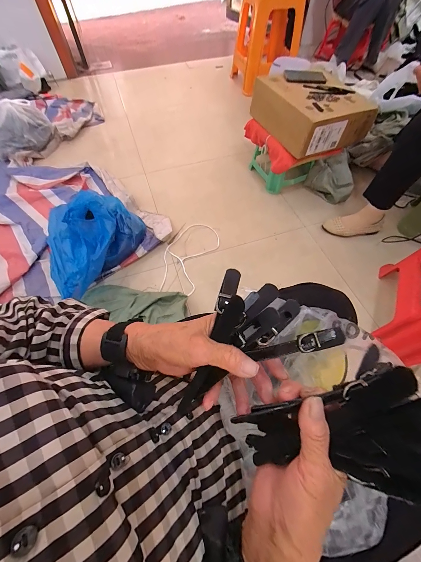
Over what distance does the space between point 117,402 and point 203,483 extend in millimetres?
119

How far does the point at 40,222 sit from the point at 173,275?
0.667m

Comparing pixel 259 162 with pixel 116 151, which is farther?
pixel 116 151

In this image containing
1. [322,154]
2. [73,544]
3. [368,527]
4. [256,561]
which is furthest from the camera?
[322,154]

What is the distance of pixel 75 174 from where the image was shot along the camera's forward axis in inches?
48.84

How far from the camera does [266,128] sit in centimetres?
105.1

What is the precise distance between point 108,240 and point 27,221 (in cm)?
53.8

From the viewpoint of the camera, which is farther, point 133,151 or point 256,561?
point 133,151

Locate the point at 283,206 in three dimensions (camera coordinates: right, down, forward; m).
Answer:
(0.347, -0.354, 1.114)

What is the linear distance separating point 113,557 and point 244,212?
1101mm

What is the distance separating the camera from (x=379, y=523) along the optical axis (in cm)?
22.2

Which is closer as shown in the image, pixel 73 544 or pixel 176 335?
pixel 73 544

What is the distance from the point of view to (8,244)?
990 mm

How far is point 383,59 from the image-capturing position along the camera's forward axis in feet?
5.810

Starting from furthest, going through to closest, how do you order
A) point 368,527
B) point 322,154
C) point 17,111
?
point 17,111
point 322,154
point 368,527

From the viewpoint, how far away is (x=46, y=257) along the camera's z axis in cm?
96.4

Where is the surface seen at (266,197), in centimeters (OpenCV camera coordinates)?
(27.5, -40.4, 114.5)

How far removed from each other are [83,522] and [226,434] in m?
0.191

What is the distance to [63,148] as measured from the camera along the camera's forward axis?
1.420 m

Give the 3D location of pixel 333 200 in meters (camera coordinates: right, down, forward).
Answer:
(0.588, -0.387, 1.125)

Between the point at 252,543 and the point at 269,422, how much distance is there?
8.9cm

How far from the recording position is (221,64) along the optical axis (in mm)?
2037

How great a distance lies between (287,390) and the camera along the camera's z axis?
8.17 inches
